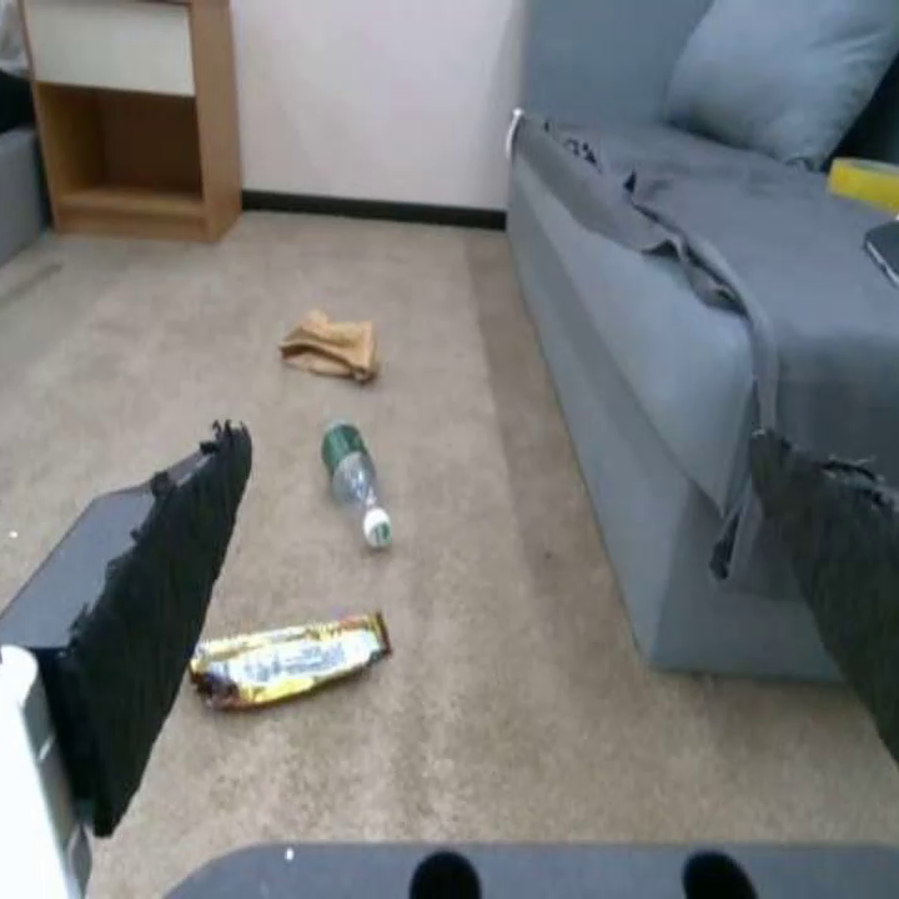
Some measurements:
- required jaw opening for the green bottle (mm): 59
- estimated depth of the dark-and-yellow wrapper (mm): 596
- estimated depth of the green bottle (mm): 780
